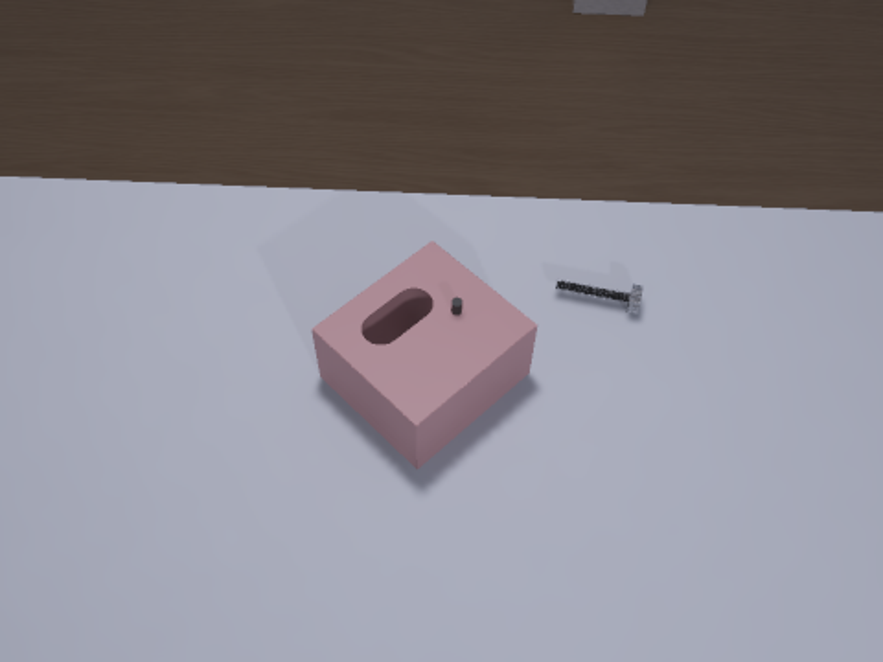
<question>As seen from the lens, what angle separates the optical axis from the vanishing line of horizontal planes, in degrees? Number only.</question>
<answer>55</answer>
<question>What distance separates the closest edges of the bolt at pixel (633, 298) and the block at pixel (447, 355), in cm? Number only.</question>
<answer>5.6</answer>
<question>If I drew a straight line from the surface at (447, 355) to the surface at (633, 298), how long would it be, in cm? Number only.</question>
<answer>14.5</answer>
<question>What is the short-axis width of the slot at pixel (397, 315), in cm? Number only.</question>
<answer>2.4</answer>
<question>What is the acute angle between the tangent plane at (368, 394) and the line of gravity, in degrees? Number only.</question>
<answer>1</answer>
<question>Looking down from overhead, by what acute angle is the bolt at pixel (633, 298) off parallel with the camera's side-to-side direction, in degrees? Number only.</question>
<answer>13</answer>
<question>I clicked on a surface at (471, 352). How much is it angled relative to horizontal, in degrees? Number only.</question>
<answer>0</answer>
